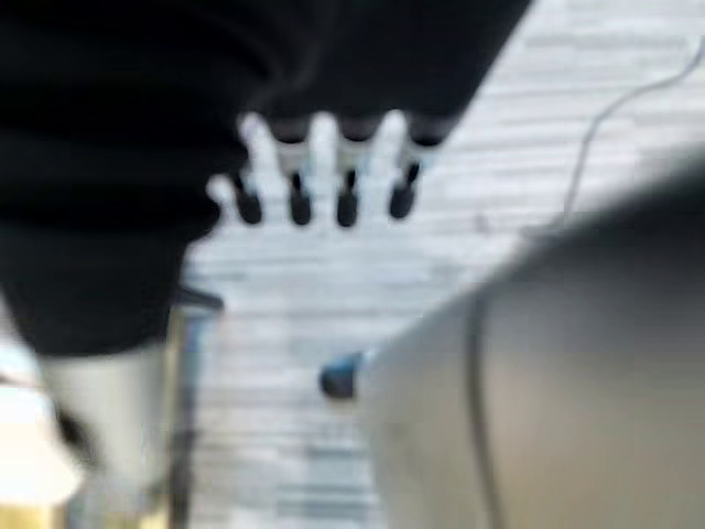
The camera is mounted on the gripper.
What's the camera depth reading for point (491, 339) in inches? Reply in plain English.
The camera is 3.6 inches from point (491, 339).
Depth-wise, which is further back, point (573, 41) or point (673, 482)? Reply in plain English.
Looks like point (573, 41).
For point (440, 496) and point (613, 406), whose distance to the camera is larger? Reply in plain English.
point (440, 496)
